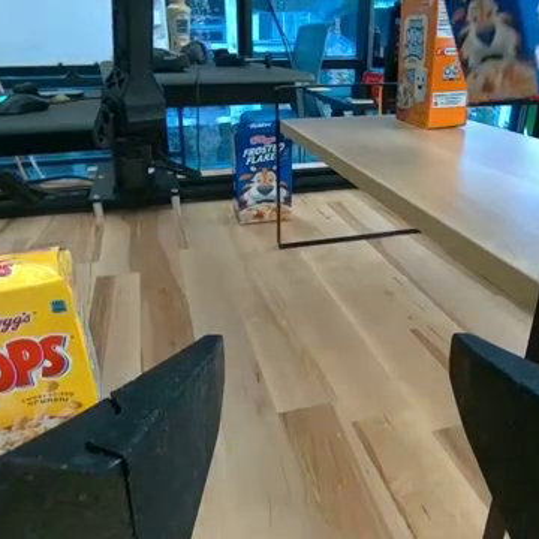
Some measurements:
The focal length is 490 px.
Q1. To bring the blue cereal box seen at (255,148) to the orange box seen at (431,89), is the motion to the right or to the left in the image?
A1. Right

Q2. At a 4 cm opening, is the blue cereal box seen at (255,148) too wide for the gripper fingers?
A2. Yes

